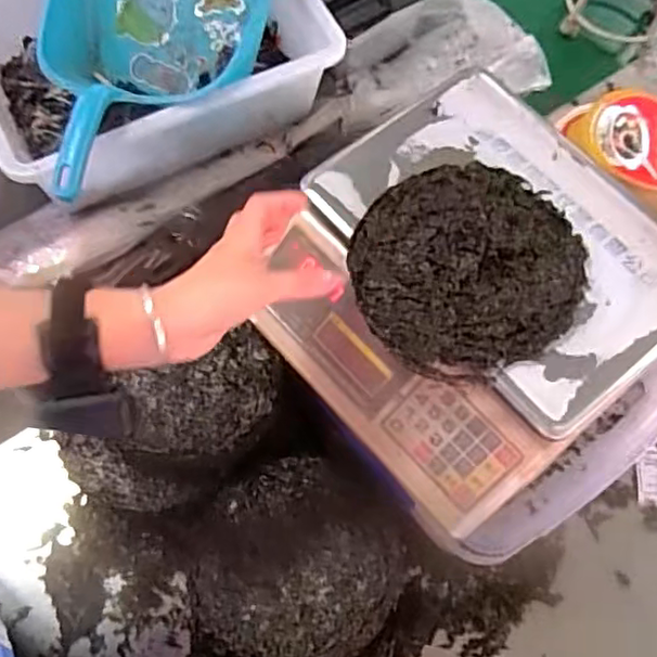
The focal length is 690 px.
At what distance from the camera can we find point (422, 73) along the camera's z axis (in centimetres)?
80.4

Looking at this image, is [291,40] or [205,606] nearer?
[205,606]

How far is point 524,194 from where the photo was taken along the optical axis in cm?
59.0

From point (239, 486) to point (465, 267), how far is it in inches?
11.81

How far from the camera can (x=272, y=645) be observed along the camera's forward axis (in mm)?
568

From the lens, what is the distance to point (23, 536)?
73.0cm

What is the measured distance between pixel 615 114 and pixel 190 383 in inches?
22.93

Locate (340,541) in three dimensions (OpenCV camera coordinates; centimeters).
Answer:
(1.2, 19.8, 62.0)

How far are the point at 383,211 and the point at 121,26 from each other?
38.7 cm

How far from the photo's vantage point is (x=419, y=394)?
23.03 inches

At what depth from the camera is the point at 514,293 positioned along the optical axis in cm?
55.8

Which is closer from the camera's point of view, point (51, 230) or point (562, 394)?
point (562, 394)

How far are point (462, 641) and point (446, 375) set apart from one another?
0.358 m

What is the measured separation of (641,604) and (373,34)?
0.692 m

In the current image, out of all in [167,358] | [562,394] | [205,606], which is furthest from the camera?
[205,606]

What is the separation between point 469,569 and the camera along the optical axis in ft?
2.411

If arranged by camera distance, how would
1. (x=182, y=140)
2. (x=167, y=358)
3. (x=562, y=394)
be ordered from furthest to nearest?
(x=182, y=140) → (x=562, y=394) → (x=167, y=358)

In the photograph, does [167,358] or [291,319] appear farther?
[291,319]

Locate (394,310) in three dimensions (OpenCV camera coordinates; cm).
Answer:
(5.1, -1.3, 54.1)

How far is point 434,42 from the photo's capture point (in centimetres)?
83.2

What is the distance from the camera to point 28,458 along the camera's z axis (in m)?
0.783

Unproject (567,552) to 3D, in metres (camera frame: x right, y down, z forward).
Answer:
(0.268, 0.252, 0.751)
